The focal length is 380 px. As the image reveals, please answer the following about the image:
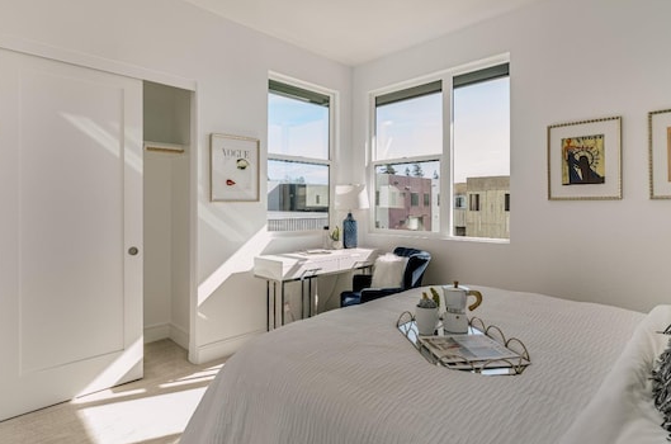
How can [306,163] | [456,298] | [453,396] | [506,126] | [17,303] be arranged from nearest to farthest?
1. [453,396]
2. [456,298]
3. [17,303]
4. [506,126]
5. [306,163]

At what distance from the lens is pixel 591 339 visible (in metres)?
1.47

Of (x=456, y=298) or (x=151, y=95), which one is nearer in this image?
(x=456, y=298)

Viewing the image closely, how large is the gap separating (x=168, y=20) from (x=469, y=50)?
2.58 metres

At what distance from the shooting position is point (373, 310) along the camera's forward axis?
1.92 meters

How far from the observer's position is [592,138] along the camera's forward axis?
2645 millimetres

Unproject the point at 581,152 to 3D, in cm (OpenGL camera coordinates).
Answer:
(183, 51, -270)

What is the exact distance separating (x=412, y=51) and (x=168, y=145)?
2583 mm

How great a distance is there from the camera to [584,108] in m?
2.68

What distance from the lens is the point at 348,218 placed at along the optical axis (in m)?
3.97

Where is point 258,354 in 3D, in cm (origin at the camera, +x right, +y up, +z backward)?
(-28, -49, -142)

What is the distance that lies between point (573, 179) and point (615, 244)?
0.53 metres

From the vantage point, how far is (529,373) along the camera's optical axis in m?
1.17

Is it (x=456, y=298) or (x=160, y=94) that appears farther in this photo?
(x=160, y=94)

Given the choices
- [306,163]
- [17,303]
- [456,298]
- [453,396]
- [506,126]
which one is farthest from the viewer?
[306,163]

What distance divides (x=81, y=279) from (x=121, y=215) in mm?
506

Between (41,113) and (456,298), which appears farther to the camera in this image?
(41,113)

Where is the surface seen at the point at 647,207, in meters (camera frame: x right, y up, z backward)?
(2.09, 0.10, -2.44)

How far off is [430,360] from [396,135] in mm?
3157

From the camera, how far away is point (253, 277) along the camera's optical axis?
11.6 feet

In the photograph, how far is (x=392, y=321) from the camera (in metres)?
1.73

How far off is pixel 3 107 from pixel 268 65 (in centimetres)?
204

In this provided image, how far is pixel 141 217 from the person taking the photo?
2.94 meters
